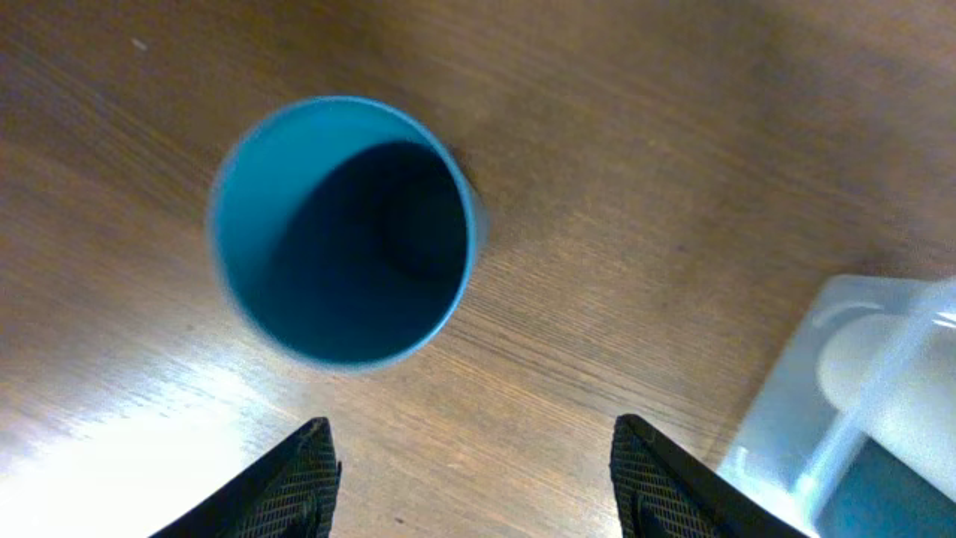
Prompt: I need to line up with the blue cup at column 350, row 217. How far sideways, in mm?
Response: 73 mm left

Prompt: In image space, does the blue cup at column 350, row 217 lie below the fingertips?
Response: No

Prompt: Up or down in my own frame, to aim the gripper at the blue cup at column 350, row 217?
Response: Down

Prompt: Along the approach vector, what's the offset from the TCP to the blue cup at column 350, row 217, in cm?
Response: Roughly 19.1 cm

